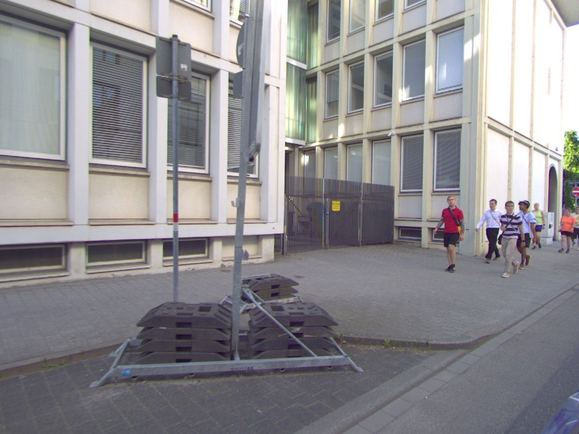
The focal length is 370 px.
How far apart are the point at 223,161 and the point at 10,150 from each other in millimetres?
3495

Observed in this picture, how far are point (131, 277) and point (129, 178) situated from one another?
166 centimetres

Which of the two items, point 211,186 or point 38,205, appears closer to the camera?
point 38,205

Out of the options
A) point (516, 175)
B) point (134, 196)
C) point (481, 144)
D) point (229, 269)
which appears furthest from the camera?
point (516, 175)

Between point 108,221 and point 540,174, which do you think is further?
point 540,174

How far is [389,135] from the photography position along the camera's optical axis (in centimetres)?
1428

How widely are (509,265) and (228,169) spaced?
23.1 feet

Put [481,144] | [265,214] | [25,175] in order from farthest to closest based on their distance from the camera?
[481,144] > [265,214] > [25,175]

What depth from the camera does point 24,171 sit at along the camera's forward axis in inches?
213

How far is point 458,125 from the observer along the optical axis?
1236 cm

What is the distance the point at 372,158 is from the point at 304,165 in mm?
3890

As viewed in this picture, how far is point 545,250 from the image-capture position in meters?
13.4

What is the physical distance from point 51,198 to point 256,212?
404 centimetres

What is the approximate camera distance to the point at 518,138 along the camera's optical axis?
14.4m

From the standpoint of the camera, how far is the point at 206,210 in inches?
297

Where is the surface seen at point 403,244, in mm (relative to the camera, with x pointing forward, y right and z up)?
(13491, 4124, -950)

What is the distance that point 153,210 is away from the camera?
21.7 feet

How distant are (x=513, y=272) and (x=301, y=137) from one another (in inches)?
391

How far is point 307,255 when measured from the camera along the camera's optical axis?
387 inches

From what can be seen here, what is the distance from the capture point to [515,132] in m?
13.8

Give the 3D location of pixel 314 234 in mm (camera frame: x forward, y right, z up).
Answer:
(10698, 716, -493)

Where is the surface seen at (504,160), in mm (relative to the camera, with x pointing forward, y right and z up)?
(13386, 7732, 1946)

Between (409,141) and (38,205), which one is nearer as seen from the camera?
(38,205)
